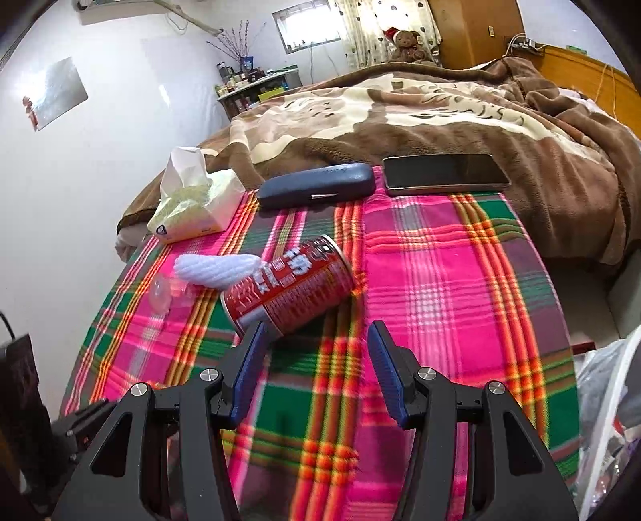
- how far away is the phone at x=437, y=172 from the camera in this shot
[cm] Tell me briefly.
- In this image, the depth of the phone at x=437, y=172 is roughly 24.8 centimetres.
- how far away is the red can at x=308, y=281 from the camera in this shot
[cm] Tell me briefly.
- In this image, the depth of the red can at x=308, y=281 is roughly 15.4 centimetres.
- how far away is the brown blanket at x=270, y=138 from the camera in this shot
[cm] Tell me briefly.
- In this image, the depth of the brown blanket at x=270, y=138 is roughly 69.9 centimetres.
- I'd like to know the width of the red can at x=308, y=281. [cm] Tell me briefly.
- The width of the red can at x=308, y=281 is 4.7 centimetres.
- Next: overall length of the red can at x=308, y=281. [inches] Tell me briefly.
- End to end, the red can at x=308, y=281 spans about 3.2 inches.
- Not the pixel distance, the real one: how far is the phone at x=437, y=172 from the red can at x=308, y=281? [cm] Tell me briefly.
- The distance from the phone at x=437, y=172 to the red can at x=308, y=281 is 21.1 centimetres.
